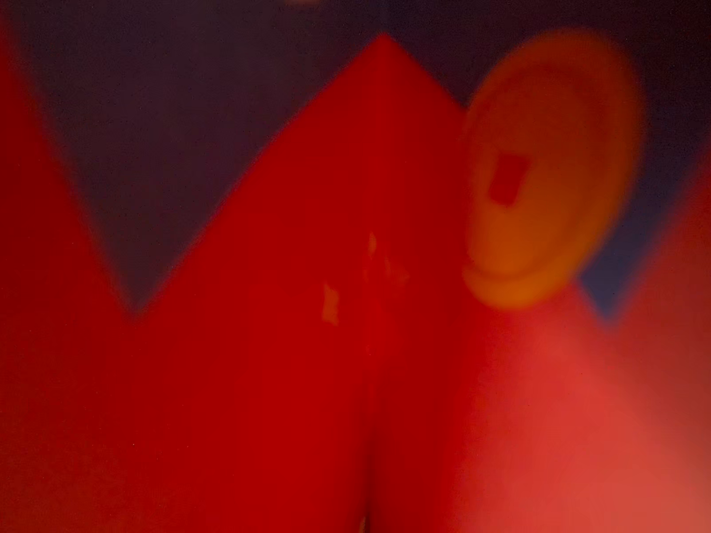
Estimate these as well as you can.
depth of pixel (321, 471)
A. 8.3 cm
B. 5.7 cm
A. 8.3 cm

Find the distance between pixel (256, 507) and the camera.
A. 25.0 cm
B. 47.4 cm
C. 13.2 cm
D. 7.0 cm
D. 7.0 cm

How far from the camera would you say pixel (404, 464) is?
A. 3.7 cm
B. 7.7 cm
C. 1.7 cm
B. 7.7 cm

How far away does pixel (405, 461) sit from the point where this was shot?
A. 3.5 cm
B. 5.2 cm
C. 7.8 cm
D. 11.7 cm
C. 7.8 cm

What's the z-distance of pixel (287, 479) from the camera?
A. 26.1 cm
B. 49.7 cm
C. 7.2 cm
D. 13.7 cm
C. 7.2 cm

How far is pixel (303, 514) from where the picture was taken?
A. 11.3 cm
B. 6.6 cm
B. 6.6 cm

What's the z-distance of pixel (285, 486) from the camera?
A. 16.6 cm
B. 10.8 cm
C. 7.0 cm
C. 7.0 cm

